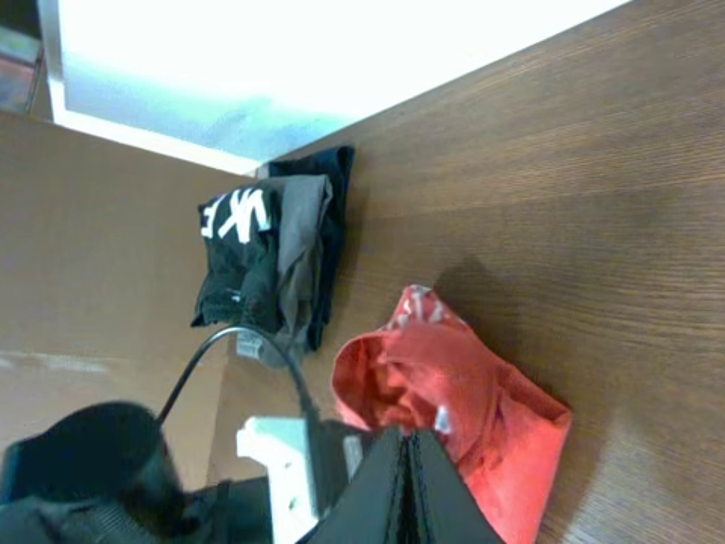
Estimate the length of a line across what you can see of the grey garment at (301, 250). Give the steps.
True span ≈ 20.4 cm
Endpoints: (294, 175), (308, 324)
Apparent span = sqrt((308 - 294)^2 + (324 - 175)^2) = 150 px
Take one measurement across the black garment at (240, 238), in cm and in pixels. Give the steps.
True span ≈ 19.5 cm
Endpoints: (235, 321), (244, 186)
Apparent span = sqrt((244 - 235)^2 + (321 - 186)^2) = 135 px
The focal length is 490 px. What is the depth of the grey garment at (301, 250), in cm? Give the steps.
Depth = focal length * true span / apparent span = 490 * 20.4 / 150 = 66.6 cm
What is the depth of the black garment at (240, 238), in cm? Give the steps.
Depth = focal length * true span / apparent span = 490 * 19.5 / 135 = 70.8 cm
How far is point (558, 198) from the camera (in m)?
0.39
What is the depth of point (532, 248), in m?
0.41
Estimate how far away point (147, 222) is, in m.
0.96
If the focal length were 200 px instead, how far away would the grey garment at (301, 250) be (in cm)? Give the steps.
Depth = focal length * true span / apparent span = 200 * 20.4 / 150 = 27.2 cm
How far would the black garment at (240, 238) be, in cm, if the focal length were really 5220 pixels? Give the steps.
Depth = focal length * true span / apparent span = 5220 * 19.5 / 135 = 754.0 cm
